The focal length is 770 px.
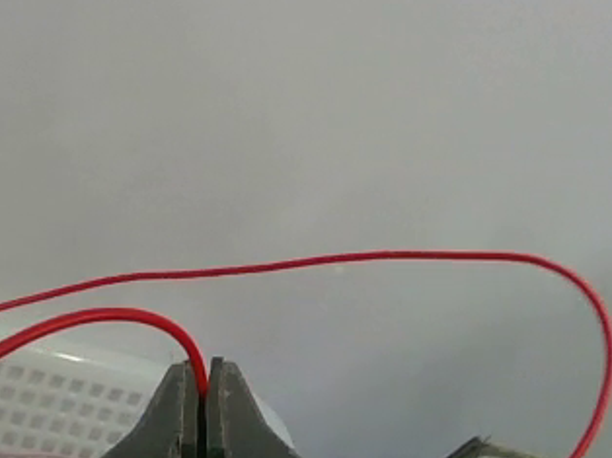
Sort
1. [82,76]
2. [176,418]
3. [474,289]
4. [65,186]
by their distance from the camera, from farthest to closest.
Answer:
[474,289] > [65,186] > [82,76] > [176,418]

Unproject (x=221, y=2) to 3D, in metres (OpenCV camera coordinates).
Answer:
(-0.030, -0.079, 0.273)

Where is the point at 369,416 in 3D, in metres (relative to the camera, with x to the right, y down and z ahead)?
(0.039, 0.118, 0.480)

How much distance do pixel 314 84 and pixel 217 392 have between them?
20.1 centimetres

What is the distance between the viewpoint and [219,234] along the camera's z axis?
1.138 ft

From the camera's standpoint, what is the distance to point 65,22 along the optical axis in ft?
0.861

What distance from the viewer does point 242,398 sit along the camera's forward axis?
12.1 centimetres

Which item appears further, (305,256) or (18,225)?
(305,256)

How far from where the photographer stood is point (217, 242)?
34.9 cm

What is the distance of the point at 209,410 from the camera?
0.380ft

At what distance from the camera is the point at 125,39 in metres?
0.272

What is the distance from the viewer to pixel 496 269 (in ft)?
1.345

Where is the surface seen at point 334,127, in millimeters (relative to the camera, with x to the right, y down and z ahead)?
(11, -41, 322)

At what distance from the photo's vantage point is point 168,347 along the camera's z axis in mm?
388

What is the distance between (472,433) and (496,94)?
0.276 meters

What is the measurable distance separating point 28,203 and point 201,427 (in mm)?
226

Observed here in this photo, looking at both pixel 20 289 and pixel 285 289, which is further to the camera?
pixel 285 289

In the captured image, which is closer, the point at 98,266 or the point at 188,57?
the point at 188,57

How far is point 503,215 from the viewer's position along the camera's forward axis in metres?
0.383

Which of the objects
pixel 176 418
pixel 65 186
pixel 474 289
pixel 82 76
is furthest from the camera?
pixel 474 289

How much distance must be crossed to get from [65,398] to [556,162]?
0.260m

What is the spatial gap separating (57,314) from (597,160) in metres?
0.262

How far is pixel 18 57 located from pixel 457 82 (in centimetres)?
17.2
